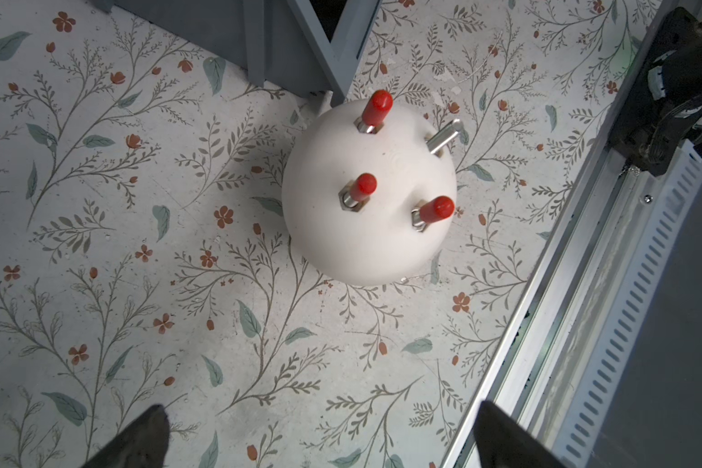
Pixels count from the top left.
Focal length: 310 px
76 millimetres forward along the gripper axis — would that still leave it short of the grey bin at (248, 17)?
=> yes
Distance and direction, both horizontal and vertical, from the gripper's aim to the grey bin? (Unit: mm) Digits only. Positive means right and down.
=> [-45, -124]
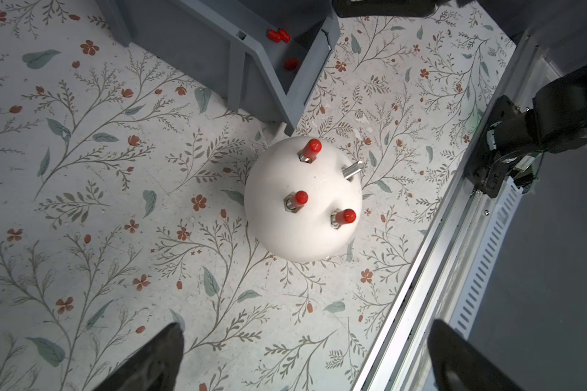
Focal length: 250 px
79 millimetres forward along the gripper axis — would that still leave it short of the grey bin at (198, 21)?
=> yes
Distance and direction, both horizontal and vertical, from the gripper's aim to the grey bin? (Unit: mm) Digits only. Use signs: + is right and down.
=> [-87, -118]
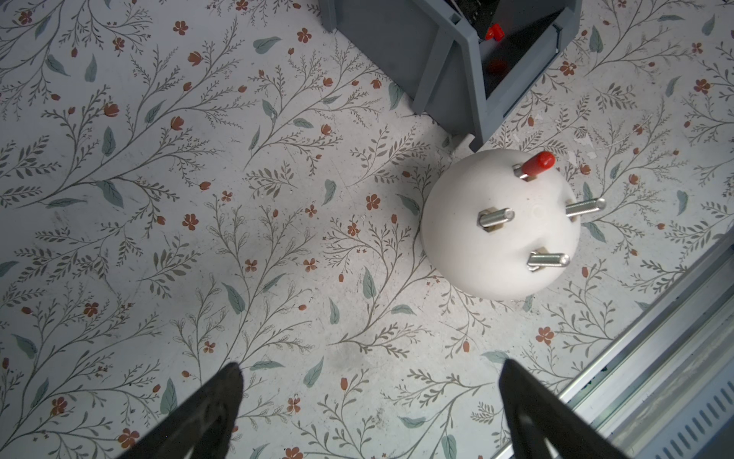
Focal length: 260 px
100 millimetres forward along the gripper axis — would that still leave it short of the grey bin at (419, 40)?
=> yes
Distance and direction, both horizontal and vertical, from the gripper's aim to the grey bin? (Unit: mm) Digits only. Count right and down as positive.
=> [45, -123]
